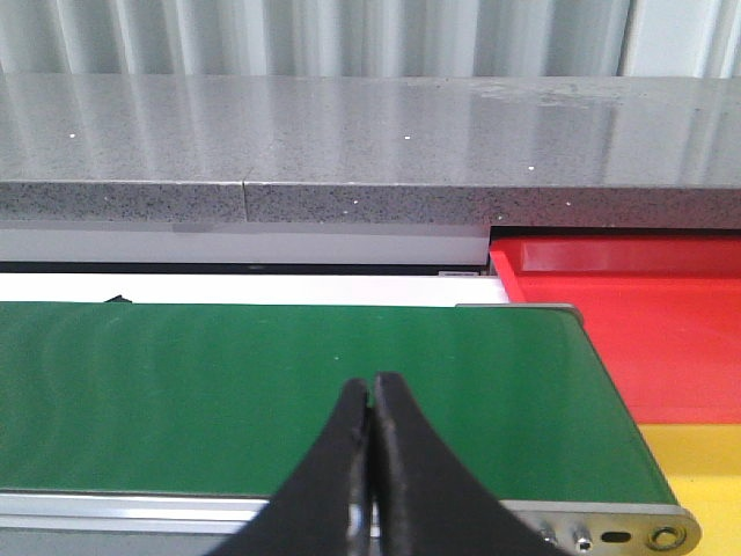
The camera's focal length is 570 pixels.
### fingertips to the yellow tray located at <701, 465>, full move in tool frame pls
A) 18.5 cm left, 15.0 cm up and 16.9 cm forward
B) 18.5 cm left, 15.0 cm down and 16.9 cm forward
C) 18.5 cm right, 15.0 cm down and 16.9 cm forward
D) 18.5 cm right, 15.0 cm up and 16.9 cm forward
C

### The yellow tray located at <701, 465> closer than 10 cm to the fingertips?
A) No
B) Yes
A

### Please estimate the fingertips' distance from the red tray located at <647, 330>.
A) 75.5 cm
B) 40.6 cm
B

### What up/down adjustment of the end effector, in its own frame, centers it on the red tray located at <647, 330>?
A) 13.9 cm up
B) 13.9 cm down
B

